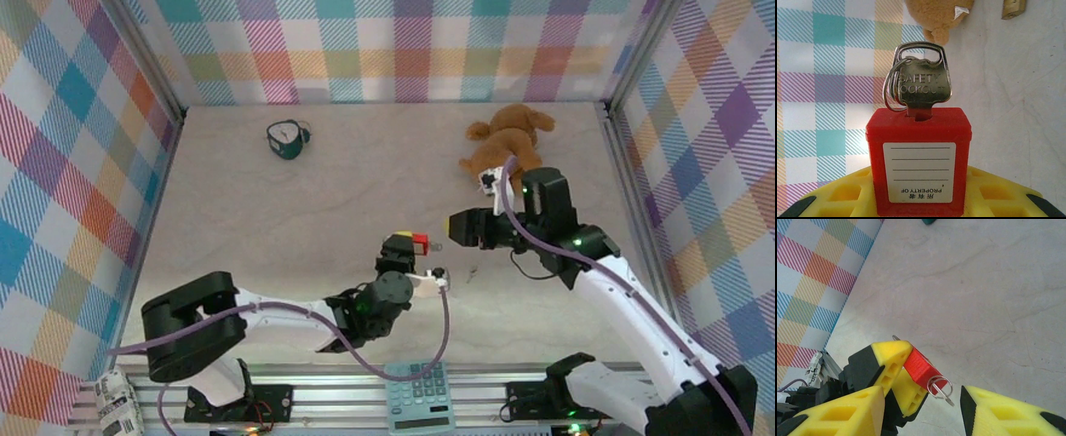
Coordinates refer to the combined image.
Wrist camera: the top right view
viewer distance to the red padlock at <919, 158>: 6.6cm.
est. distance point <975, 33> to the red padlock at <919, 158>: 29.6cm.
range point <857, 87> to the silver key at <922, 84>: 54.5cm.
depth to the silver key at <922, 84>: 6.8cm.
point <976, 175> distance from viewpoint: 7.9cm.
